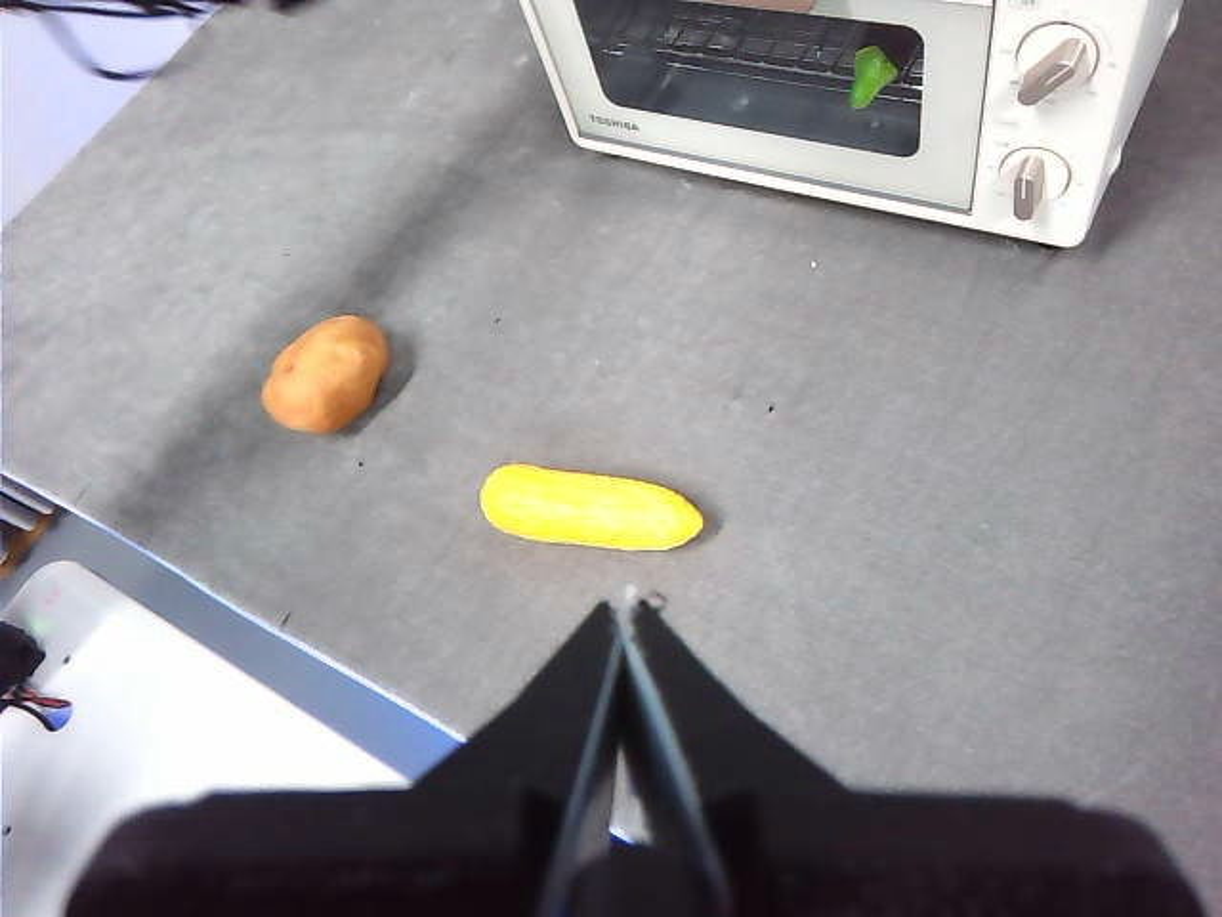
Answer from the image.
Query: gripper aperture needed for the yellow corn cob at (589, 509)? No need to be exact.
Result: 4 cm
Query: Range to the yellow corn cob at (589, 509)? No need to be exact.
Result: 49 cm
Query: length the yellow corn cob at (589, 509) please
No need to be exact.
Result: 13 cm
